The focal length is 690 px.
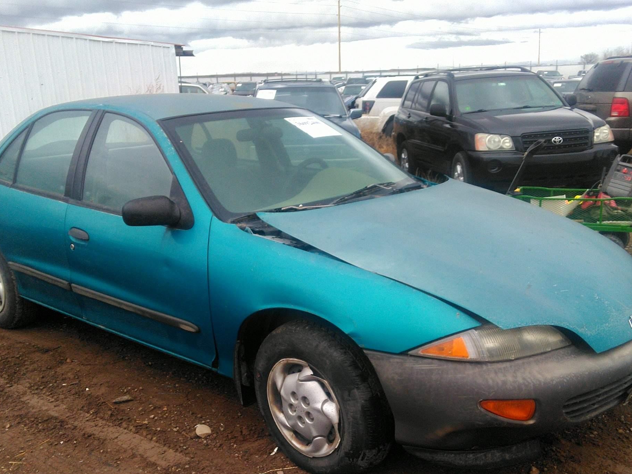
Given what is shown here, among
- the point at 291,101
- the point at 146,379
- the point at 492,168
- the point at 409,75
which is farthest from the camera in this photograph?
the point at 409,75

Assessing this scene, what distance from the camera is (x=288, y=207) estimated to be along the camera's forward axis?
350 cm

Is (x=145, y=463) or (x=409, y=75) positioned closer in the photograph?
(x=145, y=463)

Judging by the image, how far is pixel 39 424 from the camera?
364 centimetres

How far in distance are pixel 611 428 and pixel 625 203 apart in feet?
11.0

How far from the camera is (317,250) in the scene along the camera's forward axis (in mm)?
3015

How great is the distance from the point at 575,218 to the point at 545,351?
3797 mm

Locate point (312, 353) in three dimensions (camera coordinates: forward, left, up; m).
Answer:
(2.84, 0.01, -0.48)

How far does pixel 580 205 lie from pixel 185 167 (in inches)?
157

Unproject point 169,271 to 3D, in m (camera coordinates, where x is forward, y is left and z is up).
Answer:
(3.46, 0.74, -0.18)

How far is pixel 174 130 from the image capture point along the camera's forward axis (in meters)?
3.73

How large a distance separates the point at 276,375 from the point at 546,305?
3.90 feet

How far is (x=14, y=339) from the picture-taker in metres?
4.88

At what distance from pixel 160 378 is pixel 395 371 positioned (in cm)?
201

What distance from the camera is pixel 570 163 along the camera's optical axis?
8103 mm

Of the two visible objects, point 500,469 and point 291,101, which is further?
point 291,101

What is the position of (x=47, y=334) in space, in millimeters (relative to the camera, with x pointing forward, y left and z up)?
(4950, 1943, -705)

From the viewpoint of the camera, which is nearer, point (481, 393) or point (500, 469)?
point (481, 393)

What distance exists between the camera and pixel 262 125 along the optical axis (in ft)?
13.4

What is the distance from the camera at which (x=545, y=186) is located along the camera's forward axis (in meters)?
8.08

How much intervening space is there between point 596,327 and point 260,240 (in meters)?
1.47

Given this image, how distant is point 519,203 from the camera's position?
12.9 feet

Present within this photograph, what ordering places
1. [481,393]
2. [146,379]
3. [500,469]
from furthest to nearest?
[146,379] → [500,469] → [481,393]
